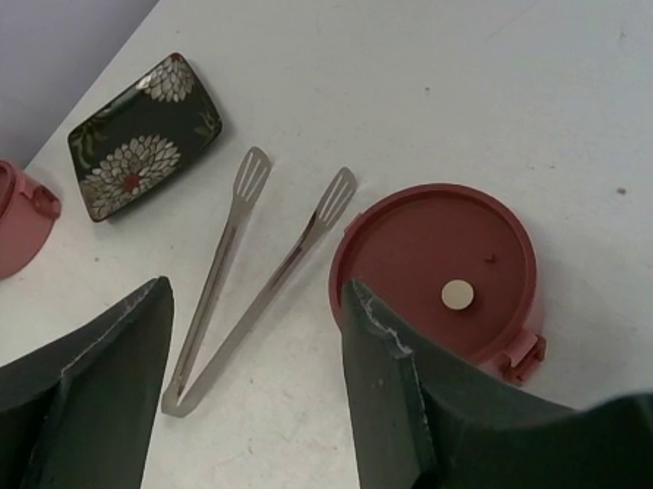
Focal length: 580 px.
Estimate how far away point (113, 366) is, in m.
0.096
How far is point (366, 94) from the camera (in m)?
0.605
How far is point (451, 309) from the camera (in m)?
0.388
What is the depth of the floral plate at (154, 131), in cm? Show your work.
Real size ≈ 19.4 cm
Edges: (79, 187), (204, 91)
Apparent size = √((204 - 79)² + (187 - 91)²) = 158 px
Distance from the camera = focal length × real size / apparent size = 580 × 19.4 / 158 = 71.2 cm
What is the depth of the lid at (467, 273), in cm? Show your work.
Real size ≈ 14.1 cm
Edges: (345, 236), (533, 293)
Apparent size = √((533 - 345)² + (293 - 236)²) = 196 px
Distance from the camera = focal length × real size / apparent size = 580 × 14.1 / 196 = 41.7 cm
